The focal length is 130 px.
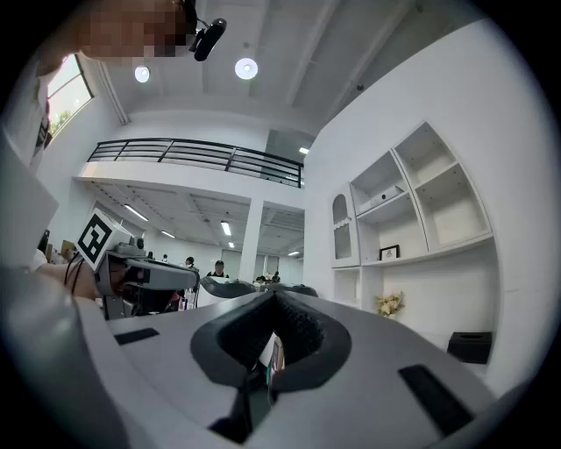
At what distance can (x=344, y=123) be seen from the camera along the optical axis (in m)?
1.438

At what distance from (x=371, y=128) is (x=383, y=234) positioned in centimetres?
107.6

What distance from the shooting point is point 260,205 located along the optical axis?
2.162m

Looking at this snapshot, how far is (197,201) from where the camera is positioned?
2.815 m

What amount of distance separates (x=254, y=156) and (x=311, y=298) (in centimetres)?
320.6

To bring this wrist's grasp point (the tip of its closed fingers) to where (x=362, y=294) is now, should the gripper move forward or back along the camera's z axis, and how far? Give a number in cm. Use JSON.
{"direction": "forward", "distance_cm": 56.0}

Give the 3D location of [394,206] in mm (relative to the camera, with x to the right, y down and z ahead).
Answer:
(680, -116, 634)

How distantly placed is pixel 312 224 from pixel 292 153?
314.6cm

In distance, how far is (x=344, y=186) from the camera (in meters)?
1.004

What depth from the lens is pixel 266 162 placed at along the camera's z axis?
108.90 inches

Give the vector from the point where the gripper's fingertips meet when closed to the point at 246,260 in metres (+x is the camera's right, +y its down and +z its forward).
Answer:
(-0.455, 0.436, 1.742)

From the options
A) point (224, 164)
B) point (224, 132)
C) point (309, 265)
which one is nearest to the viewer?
point (309, 265)

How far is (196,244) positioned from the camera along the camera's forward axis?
5466 millimetres

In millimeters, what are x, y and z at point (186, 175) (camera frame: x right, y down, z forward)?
(-1620, -882, 1966)

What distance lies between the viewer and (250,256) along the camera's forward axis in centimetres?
188.1

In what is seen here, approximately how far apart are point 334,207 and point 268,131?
3.503 meters

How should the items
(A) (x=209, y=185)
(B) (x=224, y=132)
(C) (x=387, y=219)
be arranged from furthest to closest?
(B) (x=224, y=132), (A) (x=209, y=185), (C) (x=387, y=219)

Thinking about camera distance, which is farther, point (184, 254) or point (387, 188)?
point (184, 254)

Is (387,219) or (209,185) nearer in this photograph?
(387,219)

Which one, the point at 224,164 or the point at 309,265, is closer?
the point at 309,265

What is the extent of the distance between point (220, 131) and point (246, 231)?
3.061 metres

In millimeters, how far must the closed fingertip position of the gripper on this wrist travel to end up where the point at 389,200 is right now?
823

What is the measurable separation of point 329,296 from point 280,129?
4161 mm

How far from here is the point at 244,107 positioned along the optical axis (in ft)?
9.794

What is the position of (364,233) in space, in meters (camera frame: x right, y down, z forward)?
(0.587, 0.052, 0.818)

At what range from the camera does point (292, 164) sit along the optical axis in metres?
2.910

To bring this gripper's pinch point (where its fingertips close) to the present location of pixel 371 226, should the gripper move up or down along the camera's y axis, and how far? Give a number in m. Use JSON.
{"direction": "up", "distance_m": 0.049}
